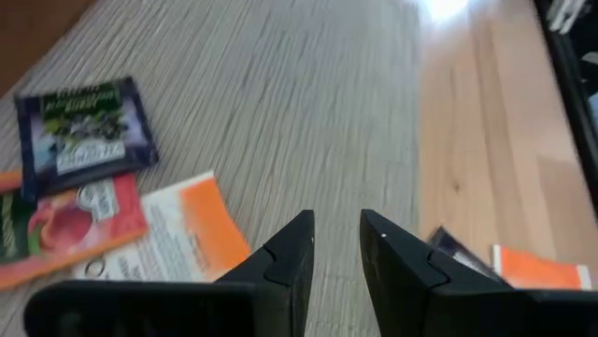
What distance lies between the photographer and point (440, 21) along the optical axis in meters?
0.303

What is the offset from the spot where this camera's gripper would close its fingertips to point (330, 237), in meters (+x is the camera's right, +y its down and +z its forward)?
(0.007, 0.020, 0.070)

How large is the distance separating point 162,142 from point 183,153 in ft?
0.048

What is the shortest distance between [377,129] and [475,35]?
0.182 metres

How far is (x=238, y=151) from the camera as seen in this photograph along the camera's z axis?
0.628 feet

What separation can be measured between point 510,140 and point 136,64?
295 millimetres

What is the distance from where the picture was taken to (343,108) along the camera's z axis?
0.226 meters

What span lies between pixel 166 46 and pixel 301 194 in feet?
0.470

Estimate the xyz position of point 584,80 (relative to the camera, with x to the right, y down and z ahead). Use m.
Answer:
(0.292, -0.094, 0.309)

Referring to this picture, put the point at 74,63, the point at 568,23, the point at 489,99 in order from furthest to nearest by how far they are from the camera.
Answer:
1. the point at 568,23
2. the point at 489,99
3. the point at 74,63

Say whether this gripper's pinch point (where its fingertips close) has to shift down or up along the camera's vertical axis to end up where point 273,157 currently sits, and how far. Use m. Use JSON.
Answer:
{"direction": "up", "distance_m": 0.028}

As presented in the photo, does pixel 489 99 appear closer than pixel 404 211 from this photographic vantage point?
No

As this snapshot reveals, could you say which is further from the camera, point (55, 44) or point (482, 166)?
point (482, 166)

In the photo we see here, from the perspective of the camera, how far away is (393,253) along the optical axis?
74 millimetres

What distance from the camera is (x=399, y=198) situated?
7.98 inches

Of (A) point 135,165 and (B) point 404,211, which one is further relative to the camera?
(B) point 404,211

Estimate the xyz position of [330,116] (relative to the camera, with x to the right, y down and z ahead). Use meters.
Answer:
(0.021, -0.040, 0.220)

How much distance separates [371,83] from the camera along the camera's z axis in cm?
24.3

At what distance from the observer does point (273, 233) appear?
174 millimetres

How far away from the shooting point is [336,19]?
26.9 centimetres

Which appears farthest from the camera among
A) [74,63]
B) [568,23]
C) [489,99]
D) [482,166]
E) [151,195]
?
[568,23]

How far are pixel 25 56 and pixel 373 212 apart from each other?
0.222 meters

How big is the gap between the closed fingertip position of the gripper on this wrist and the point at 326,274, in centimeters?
7.2

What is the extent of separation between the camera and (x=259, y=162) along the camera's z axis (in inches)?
7.53

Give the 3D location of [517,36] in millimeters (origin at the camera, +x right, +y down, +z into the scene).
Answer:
(233, -145, 323)

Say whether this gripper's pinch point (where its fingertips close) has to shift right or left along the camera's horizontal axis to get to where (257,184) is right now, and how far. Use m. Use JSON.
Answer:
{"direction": "left", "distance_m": 0.037}

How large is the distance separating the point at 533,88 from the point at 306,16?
0.753 ft
